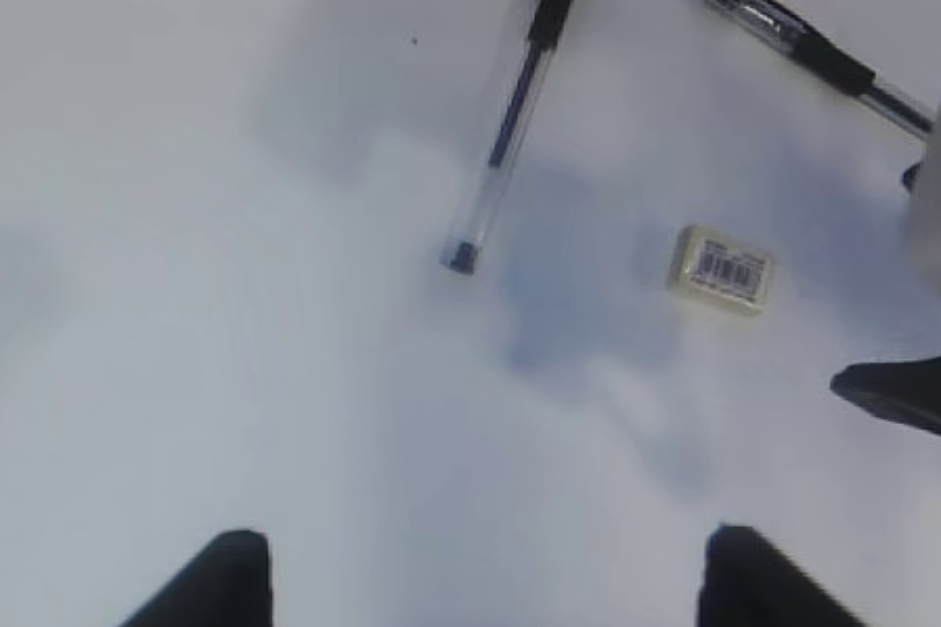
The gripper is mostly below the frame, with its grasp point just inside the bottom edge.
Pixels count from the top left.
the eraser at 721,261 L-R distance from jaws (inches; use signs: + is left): -3
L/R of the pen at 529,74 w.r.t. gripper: right
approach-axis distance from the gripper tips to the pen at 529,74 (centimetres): 26
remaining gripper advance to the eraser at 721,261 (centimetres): 24
